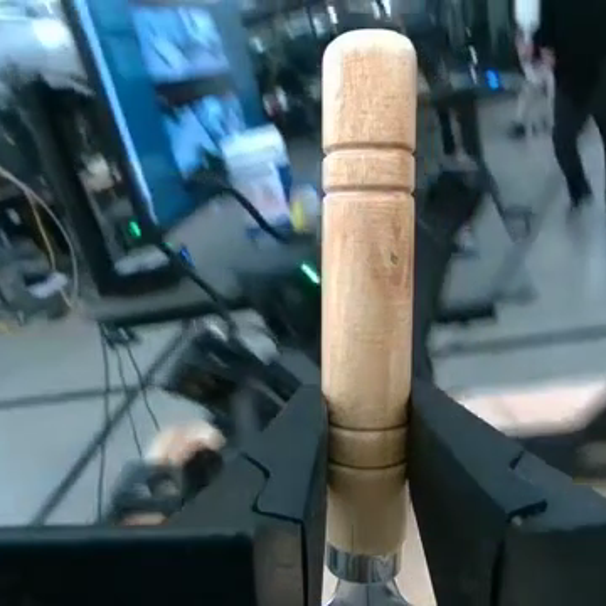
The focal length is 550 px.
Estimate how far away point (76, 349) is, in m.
3.443
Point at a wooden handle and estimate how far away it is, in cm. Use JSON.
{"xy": [367, 64], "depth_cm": 9.1}
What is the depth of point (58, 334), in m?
3.770
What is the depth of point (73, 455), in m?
2.361
